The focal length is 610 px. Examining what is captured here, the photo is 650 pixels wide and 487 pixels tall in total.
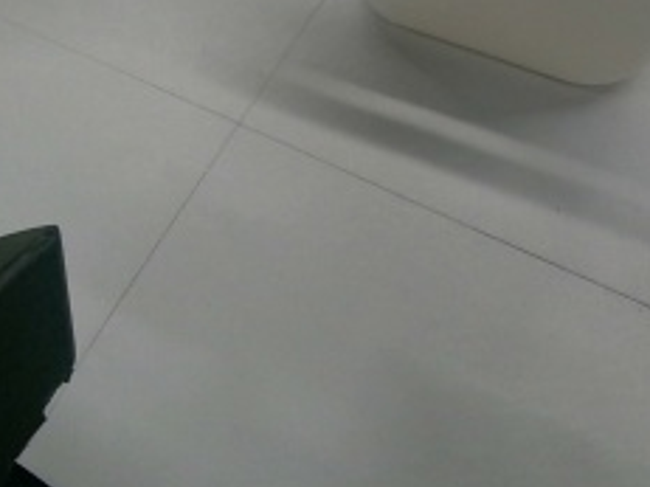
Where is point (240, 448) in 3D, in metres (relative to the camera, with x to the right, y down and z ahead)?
(-0.021, 0.051, 0.153)

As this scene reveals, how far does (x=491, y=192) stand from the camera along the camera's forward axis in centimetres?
17.0

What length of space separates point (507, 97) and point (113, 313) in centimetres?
12.9

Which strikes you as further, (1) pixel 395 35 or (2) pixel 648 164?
(1) pixel 395 35

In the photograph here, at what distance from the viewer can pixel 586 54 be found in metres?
0.161

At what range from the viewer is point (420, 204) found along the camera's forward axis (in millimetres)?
171

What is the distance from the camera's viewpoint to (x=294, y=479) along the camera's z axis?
0.490 feet

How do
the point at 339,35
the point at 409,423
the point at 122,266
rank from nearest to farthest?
the point at 409,423 < the point at 122,266 < the point at 339,35

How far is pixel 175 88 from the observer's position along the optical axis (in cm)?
19.1

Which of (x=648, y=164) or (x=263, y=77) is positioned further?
(x=263, y=77)

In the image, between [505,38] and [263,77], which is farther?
[263,77]

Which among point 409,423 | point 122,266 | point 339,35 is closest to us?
point 409,423

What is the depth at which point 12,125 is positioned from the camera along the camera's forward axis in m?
0.192

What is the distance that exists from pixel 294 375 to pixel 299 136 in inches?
2.74

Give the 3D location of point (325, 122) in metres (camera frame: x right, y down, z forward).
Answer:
(0.000, -0.036, 0.182)

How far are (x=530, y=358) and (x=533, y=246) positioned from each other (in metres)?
0.030

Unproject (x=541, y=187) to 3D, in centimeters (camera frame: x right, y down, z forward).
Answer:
(6.0, -1.6, 17.0)

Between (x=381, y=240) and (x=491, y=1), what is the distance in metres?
0.069

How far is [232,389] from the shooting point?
6.21 inches

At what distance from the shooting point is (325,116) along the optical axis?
18.3cm

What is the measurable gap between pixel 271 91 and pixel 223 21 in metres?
0.034

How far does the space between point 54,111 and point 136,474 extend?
0.376ft

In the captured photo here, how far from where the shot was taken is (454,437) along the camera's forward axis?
150mm
